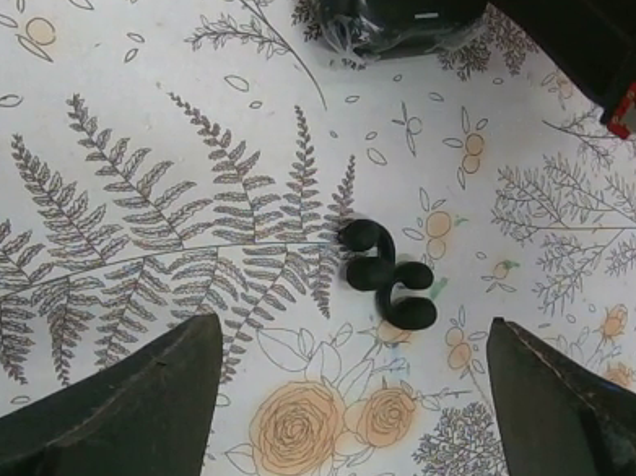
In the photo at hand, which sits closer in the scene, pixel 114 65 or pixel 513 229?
pixel 114 65

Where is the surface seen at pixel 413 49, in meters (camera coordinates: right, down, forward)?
(0.033, -0.065, 0.219)

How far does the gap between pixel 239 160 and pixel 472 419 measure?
0.161 metres

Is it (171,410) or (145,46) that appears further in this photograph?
(145,46)

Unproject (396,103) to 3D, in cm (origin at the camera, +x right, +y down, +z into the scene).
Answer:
(3.0, -5.1, 24.1)

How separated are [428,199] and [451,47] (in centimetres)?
5.9

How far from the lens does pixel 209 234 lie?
0.215 m

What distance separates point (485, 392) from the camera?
0.941 feet

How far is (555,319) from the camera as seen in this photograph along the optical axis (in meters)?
0.301

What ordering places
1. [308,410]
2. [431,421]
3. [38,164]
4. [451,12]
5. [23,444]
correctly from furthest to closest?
[431,421], [308,410], [451,12], [38,164], [23,444]

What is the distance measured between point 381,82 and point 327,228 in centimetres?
5.8

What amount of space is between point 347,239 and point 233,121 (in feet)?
0.191

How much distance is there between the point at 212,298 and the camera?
0.719ft

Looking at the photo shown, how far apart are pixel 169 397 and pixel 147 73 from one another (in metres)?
0.119

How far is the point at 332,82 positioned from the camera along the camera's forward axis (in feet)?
0.748

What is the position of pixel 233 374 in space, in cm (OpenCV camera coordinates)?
(-3.0, 4.8, 22.7)

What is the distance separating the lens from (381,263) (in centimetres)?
23.5

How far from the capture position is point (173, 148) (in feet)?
0.677

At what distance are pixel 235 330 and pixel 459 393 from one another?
11.3 centimetres

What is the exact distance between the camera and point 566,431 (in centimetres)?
9.3

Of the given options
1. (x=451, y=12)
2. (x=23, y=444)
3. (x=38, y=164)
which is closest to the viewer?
(x=23, y=444)

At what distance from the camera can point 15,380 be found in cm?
19.4

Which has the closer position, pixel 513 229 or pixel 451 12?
pixel 451 12
